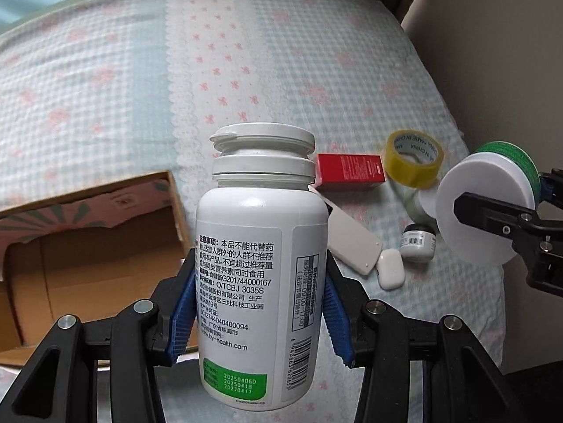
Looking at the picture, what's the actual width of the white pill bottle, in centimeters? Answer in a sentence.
It's about 4.8 cm across.
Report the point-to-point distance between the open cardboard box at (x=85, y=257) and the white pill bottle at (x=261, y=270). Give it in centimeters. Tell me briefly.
About 29.9 cm, straight-line.
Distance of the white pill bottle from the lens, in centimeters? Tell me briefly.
8.3 cm or so.
